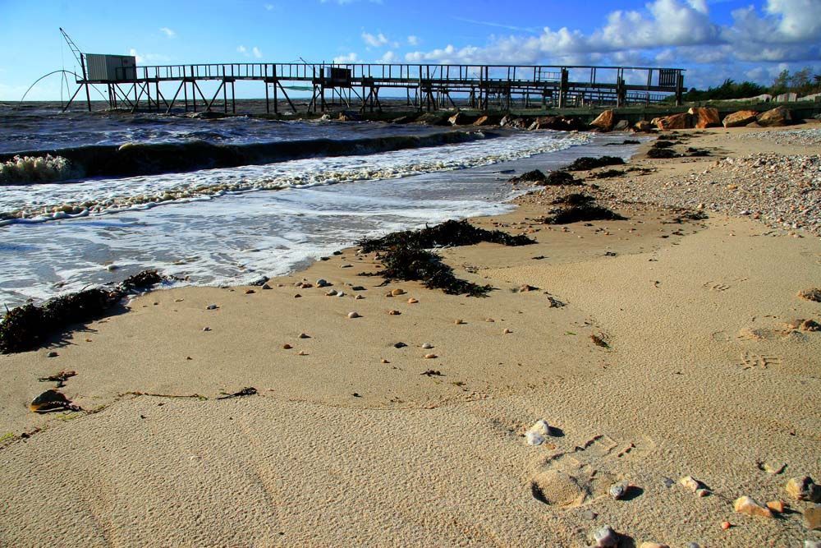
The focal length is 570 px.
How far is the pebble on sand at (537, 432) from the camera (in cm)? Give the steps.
Edges: (527, 444), (548, 423)
Physical span ≈ 11.3 cm
Span in the image = √((548 − 527)² + (444 − 423)²) = 30 px
Depth = focal length × physical span ÷ span in the image = 570 × 11.3 ÷ 30 = 214.7 cm
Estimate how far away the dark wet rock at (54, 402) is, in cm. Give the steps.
Edges: (29, 409), (78, 406)
Physical span ≈ 21.3 cm
Span in the image = √((78 − 29)² + (409 − 406)²) = 49 px
Depth = focal length × physical span ÷ span in the image = 570 × 21.3 ÷ 49 = 247.8 cm
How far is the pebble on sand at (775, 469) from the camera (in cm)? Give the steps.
Edges: (758, 465), (786, 467)
Physical span ≈ 9.5 cm
Span in the image = √((786 − 758)² + (467 − 465)²) = 28 px
Depth = focal length × physical span ÷ span in the image = 570 × 9.5 ÷ 28 = 193.4 cm
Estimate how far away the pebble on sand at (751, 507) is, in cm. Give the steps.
Edges: (732, 505), (773, 514)
Physical span ≈ 12.9 cm
Span in the image = √((773 − 732)² + (514 − 505)²) = 42 px
Depth = focal length × physical span ÷ span in the image = 570 × 12.9 ÷ 42 = 175.1 cm
